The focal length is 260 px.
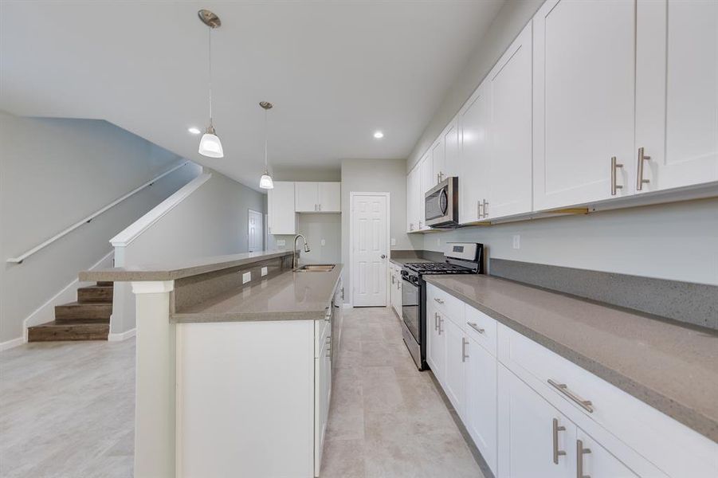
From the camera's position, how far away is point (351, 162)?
4793mm

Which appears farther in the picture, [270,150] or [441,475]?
[270,150]

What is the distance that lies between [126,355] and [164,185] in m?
3.99

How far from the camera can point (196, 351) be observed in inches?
48.2

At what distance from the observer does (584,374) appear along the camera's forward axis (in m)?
0.74

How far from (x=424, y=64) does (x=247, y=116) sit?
7.21 ft

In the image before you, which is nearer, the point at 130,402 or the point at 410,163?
the point at 130,402

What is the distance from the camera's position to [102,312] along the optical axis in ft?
11.5

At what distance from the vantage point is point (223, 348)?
1229 mm

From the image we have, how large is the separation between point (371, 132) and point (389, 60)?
1.44 meters

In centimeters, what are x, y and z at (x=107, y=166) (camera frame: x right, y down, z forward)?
(-409, -117, 420)

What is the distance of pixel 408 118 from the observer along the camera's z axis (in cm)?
326

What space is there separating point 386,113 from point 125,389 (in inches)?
148

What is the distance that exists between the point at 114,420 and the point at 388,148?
433 cm

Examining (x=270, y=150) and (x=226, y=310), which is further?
(x=270, y=150)

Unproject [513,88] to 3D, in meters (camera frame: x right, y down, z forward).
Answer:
(0.90, -0.88, 1.50)

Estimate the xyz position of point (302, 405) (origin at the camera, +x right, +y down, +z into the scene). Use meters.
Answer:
(-0.27, 0.80, 1.24)

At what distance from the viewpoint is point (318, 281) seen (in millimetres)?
2139

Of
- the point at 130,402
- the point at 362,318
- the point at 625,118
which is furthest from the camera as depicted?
the point at 362,318

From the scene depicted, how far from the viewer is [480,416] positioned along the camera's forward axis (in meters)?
1.36

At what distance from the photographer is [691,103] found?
0.72m

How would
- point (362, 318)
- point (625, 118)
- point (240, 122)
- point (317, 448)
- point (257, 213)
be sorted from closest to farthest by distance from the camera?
point (625, 118) < point (317, 448) < point (240, 122) < point (362, 318) < point (257, 213)

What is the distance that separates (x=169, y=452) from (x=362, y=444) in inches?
40.0
